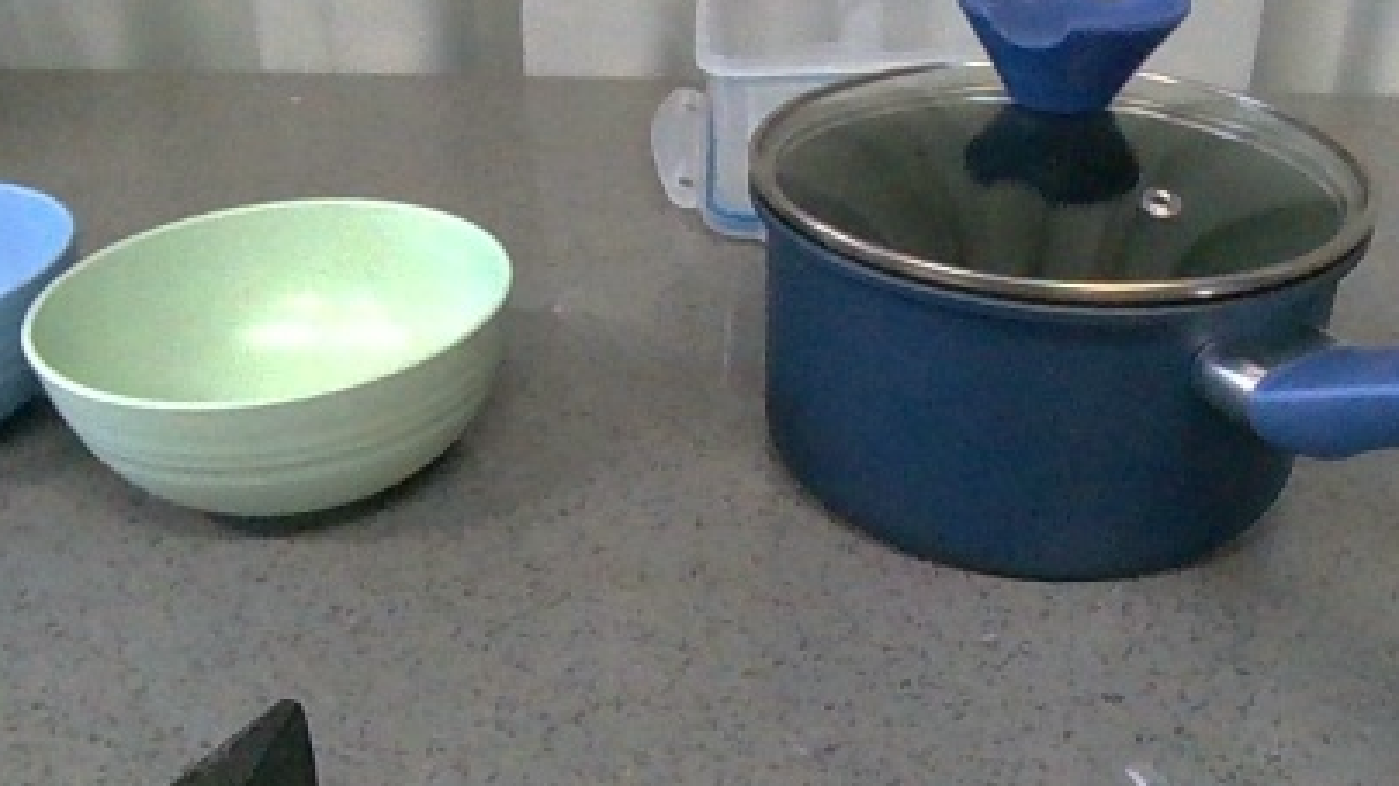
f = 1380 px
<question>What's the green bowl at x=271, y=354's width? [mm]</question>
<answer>Roughly 121 mm.</answer>
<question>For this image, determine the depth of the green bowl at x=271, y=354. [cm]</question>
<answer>Approximately 44.1 cm.</answer>
